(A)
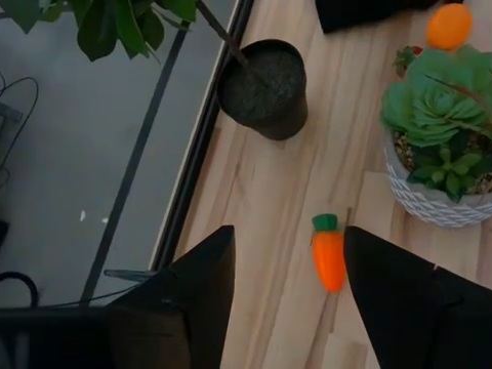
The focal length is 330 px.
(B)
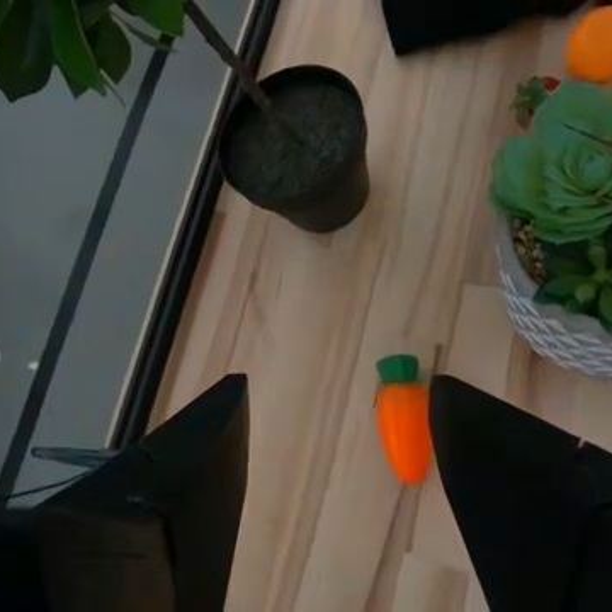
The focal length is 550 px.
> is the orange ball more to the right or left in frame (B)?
right
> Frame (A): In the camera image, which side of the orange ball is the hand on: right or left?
left
